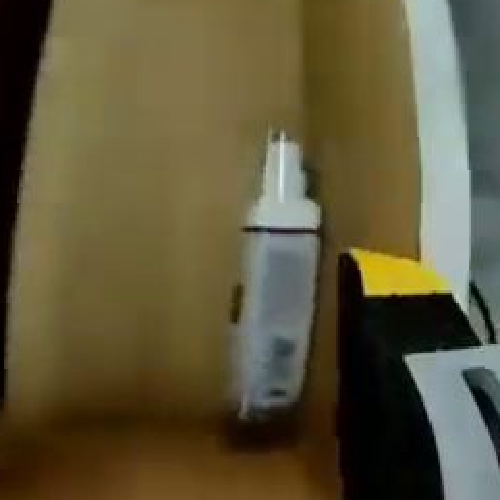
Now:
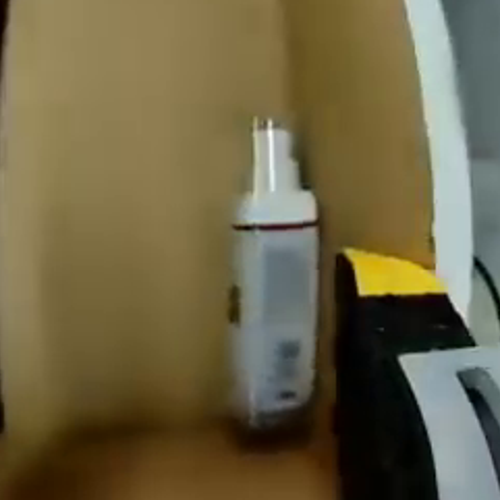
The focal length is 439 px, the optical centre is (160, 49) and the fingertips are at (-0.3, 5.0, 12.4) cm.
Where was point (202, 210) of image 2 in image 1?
[213, 213]
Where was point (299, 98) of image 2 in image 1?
[311, 114]
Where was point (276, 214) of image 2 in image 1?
[283, 219]
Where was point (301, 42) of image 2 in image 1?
[316, 64]
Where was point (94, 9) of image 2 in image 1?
[130, 21]
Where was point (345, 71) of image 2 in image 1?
[354, 89]
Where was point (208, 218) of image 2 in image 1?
[218, 221]
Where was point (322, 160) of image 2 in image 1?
[328, 172]
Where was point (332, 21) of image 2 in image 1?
[346, 44]
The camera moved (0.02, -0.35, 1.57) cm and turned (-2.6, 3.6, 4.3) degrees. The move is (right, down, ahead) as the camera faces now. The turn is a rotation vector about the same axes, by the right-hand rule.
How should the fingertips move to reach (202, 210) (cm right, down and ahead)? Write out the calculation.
In image 1: (213, 213)
Lens distortion: small
With the camera's turn undone = (213, 213) rotated by (2.6, -3.6, -4.3) degrees = (196, 186)
Shift in y = 186 − 210 = -24 px
Pixels from centre = 186 − 49 = 137 px
Depth = (focal length × move down − pixels from centre × move ahead) / shift = (439 × (-0.35) − 137 × 1.57) / (-24) = (-153.65 − 215.09) / (-24) = -368.74 / (-24) = 15.4 cm
Right of the camera ≈ 1.6 cm
Down from the camera ≈ 6.0 cm
Offset = (right, down, depth) − fingertips = (1.6, 6.0, 15.4) − (-0.3, 5.0, 12.4) = (1.9, 1.0, 3.0) cm
Between the fingers? no
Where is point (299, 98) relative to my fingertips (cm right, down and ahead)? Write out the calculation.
In image 1: (311, 114)
Lens distortion: too large to triangulate
Depth ≈ 17.4 cm
Right of the camera ≈ 5.8 cm
Down from the camera ≈ 2.0 cm
Offset = (right, down, depth) − fingertips = (5.8, 2.0, 17.4) − (-0.3, 5.0, 12.4) = (6.1, -3.0, 5.0) cm
Between the fingers? no
